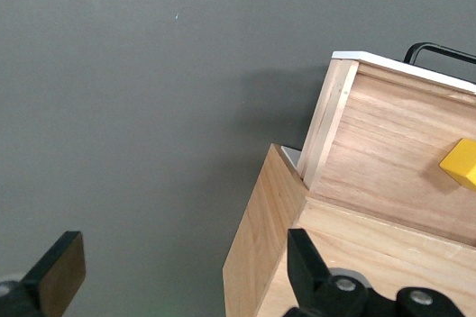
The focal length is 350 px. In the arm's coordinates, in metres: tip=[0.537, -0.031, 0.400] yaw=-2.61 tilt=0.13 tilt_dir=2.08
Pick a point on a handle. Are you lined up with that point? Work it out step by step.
Handle: pixel (416, 49)
Spot straight below the gripper: (203, 104)
Error right in the picture ≈ 0.252 m
Error up in the picture ≈ 0.086 m
Picture right, in the arm's axes = (cos(yaw), sin(yaw)) = (cos(-2.61), sin(-2.61)) = (-0.862, -0.507)
Picture up, in the arm's axes = (-sin(yaw), cos(yaw)) = (0.507, -0.862)
Move = error right * picture right + error up * picture up = 0.252 * (-0.862, -0.507) + 0.086 * (0.507, -0.862) = (-0.174, -0.202) m
Goal = tip + move = (0.537, -0.031) + (-0.174, -0.202) = (0.363, -0.233) m
Distance to move = sqrt((-0.174)^2 + (-0.202)^2) = 0.267 m
Lined up (within 0.02 m)? 0.267 >= 0.02, so no
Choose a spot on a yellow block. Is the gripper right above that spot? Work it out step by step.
Yellow block: pixel (470, 162)
Spot straight below the gripper: (203, 104)
Error right in the picture ≈ 0.325 m
Error up in the picture ≈ -0.049 m
Picture right, in the arm's axes = (cos(yaw), sin(yaw)) = (cos(-2.61), sin(-2.61)) = (-0.862, -0.507)
Picture up, in the arm's axes = (-sin(yaw), cos(yaw)) = (0.507, -0.862)
Move = error right * picture right + error up * picture up = 0.325 * (-0.862, -0.507) + (-0.049) * (0.507, -0.862) = (-0.305, -0.123) m
Goal = tip + move = (0.537, -0.031) + (-0.305, -0.123) = (0.232, -0.154) m
Distance to move = sqrt((-0.305)^2 + (-0.123)^2) = 0.329 m
Lined up (within 0.02 m)? 0.329 >= 0.02, so no
